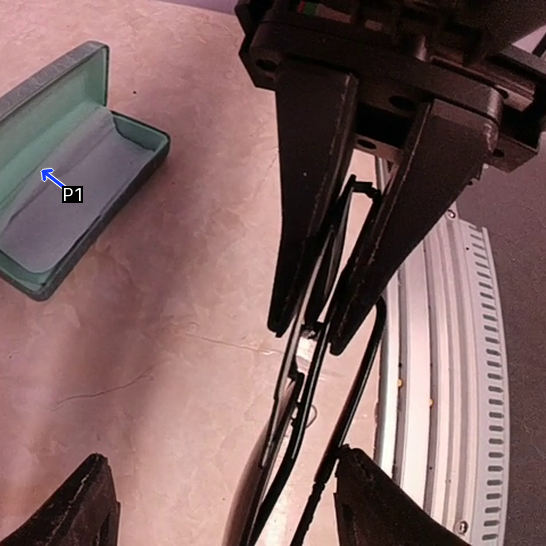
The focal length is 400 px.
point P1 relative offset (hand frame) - 12.2cm left / 4.0cm up / 19.7cm forward
